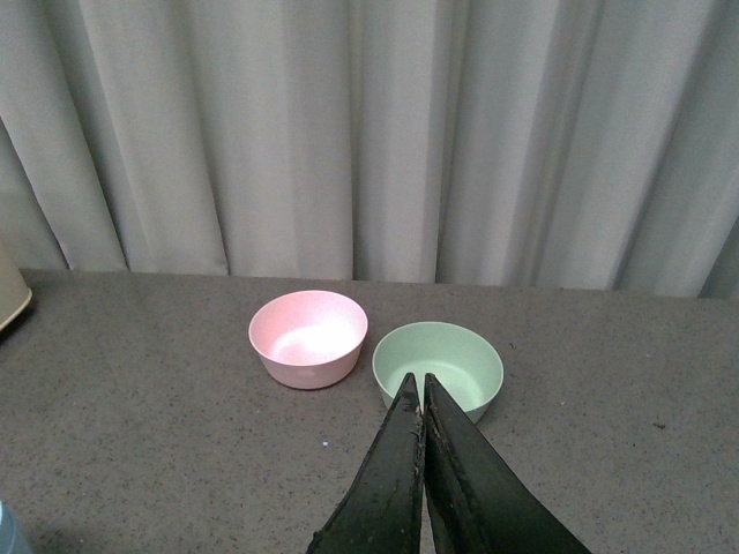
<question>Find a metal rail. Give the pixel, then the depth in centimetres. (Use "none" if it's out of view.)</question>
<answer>none</answer>
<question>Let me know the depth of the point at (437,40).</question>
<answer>Close to 46.7 cm.</answer>
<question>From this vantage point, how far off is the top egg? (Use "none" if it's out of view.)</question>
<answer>none</answer>
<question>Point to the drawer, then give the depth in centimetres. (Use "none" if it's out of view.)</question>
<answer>none</answer>
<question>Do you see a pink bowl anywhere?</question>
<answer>Yes.</answer>
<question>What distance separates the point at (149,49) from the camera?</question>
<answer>Roughly 47.3 cm.</answer>
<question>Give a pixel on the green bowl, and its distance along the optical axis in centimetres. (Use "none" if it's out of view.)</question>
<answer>(439,364), 47.5 cm</answer>
